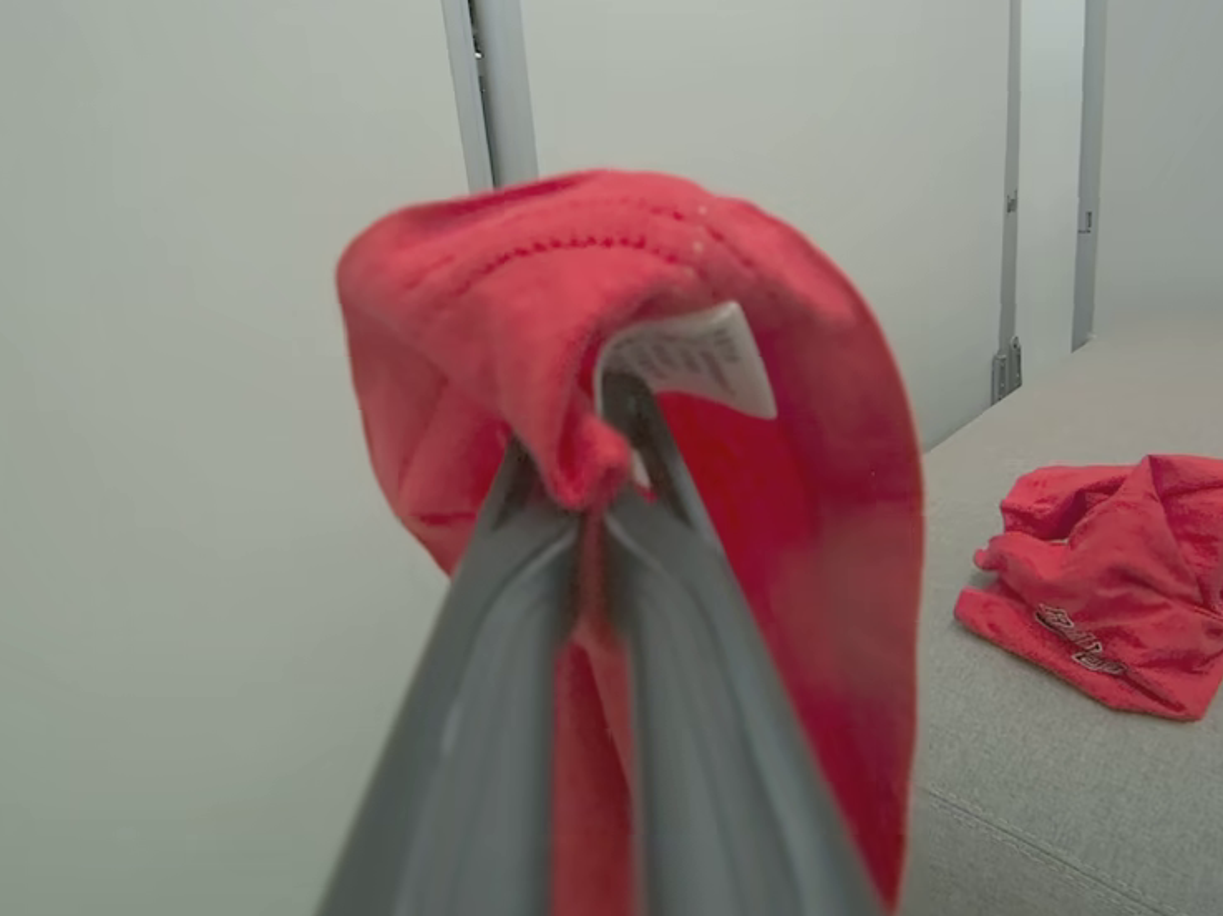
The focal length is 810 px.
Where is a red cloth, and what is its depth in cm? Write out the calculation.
Pixel: (1130, 555)
Edges: (1086, 692), (1215, 460)
Size in pixels = √((1215 - 1086)² + (692 - 460)²) = 265 px
Actual size ≈ 15.0 cm
Distance = focal length × actual size / size in pixels = 810 × 15.0 / 265 = 45.8 cm
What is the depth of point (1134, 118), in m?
1.28
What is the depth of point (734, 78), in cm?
90.2
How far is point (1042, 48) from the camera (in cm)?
137.5
